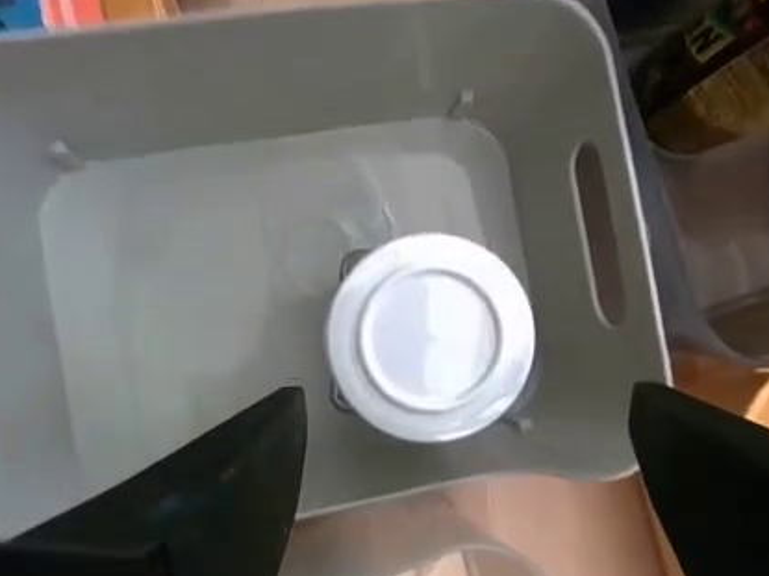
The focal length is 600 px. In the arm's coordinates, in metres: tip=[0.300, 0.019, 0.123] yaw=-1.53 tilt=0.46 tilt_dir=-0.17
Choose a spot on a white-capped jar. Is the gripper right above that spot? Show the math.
White-capped jar: at (430, 341)
Where the gripper would land: (445, 406)
Error right in the image ≈ -0.003 m
Error up in the image ≈ 0.014 m
Image right, in the arm's axes = (cos(yaw), sin(yaw)) = (cos(-1.53), sin(-1.53)) = (0.041, -0.999)
Image up, in the arm's axes = (-sin(yaw), cos(yaw)) = (0.999, 0.041)
Move = error right × image right + error up × image up = -0.003 × (0.041, -0.999) + 0.014 × (0.999, 0.041) = (0.014, 0.004) m
Goal = tip + move = (0.300, 0.019) + (0.014, 0.004) = (0.314, 0.023) m
Distance to move = √(0.014² + 0.004²) = 0.015 m
Lined up (within 0.02 m)? 0.015 < 0.02, so yes
